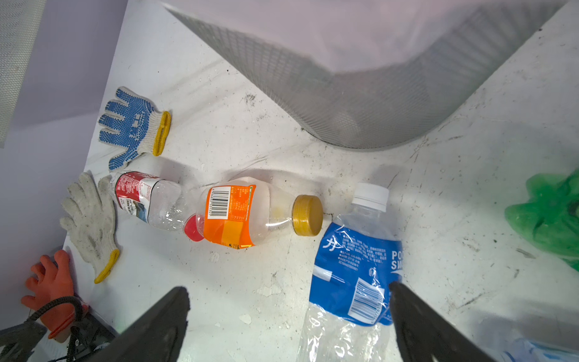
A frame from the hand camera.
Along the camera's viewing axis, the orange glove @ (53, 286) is 0.420 m out.
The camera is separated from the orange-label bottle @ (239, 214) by 0.255 m.
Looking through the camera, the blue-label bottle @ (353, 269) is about 0.187 m away.
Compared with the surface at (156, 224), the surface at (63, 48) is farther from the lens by 0.124 m.
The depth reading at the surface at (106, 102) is 0.463 m.
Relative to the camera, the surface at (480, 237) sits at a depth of 0.194 m.
